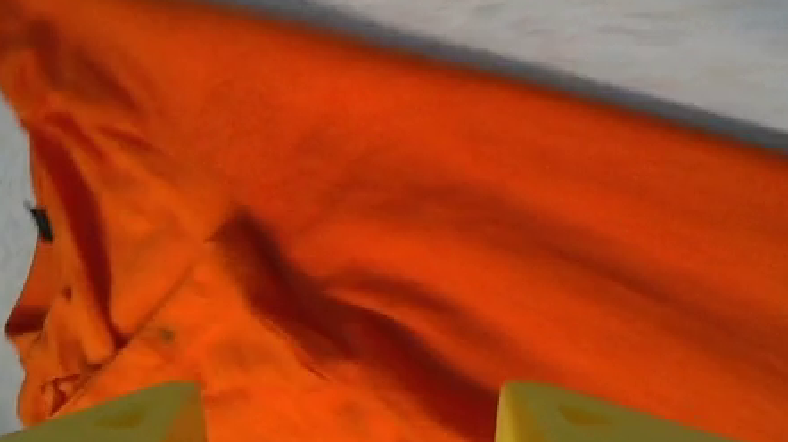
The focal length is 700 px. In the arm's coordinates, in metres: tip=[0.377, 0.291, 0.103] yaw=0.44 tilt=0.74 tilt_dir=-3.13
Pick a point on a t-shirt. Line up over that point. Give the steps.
T-shirt: at (480, 237)
Going straight down, the gripper lands at: (596, 250)
Offset right in the image ≈ -0.029 m
Offset up in the image ≈ -0.002 m
Image right, in the arm's axes = (cos(yaw), sin(yaw)) = (cos(0.44), sin(0.44)) = (0.905, 0.426)
Image up, in the arm's axes = (-sin(yaw), cos(yaw)) = (-0.426, 0.905)
Move = offset right · image right + offset up · image up = -0.029 · (0.905, 0.426) + (-0.002) · (-0.426, 0.905) = (-0.025, -0.014) m
Goal = tip + move = (0.377, 0.291) + (-0.025, -0.014) = (0.352, 0.277) m
Length of the move = √((-0.025)² + (-0.014)²) = 0.029 m
Lined up before moving (within 0.02 m)? 0.029 ≥ 0.02, so no
